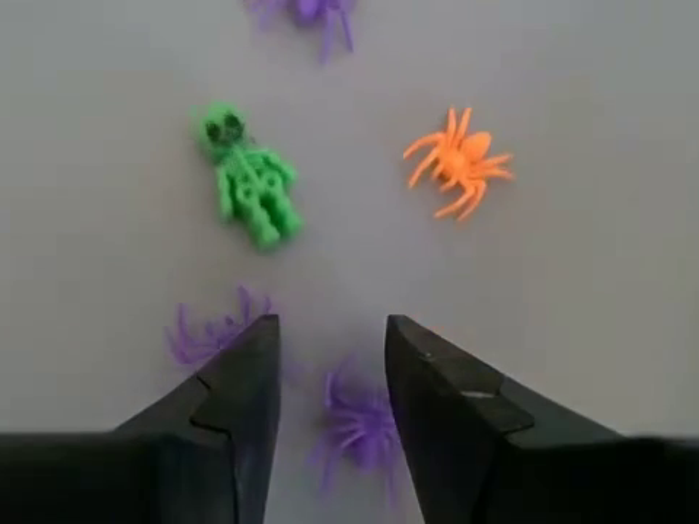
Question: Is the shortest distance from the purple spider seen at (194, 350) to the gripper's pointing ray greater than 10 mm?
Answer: yep

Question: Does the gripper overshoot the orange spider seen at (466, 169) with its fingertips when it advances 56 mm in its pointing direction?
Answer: yep

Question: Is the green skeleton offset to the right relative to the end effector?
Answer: nope

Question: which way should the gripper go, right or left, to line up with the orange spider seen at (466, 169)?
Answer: right

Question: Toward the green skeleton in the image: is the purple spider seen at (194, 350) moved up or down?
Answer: up

